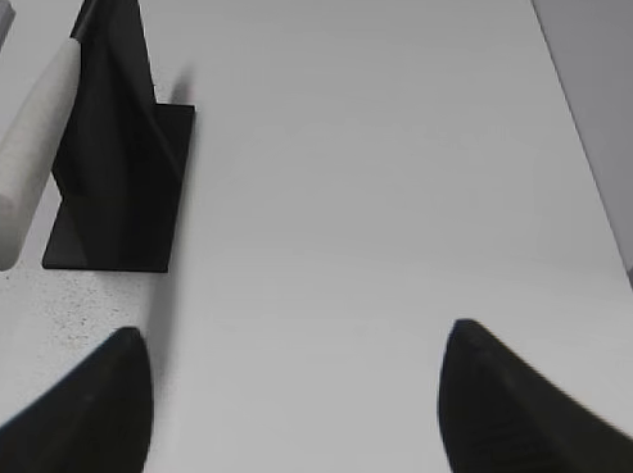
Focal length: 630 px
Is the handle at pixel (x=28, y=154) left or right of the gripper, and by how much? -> Left by 4.3 in
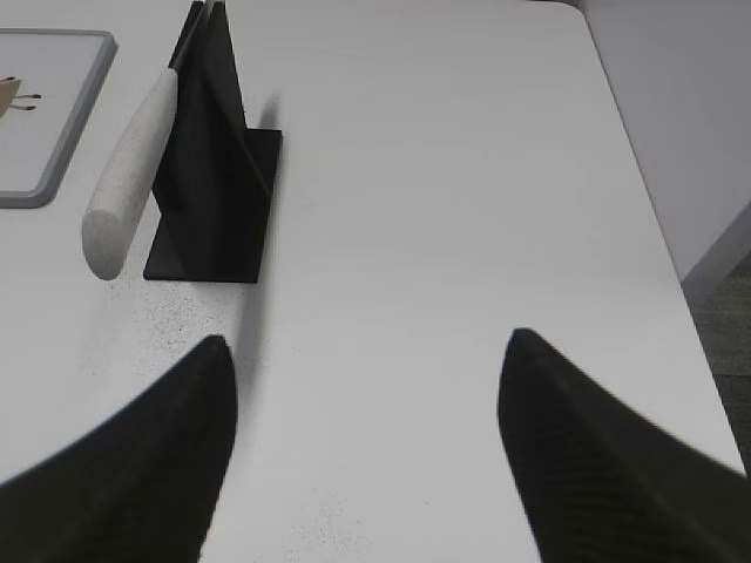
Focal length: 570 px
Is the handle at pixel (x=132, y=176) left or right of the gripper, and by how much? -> Left by 4.1 in
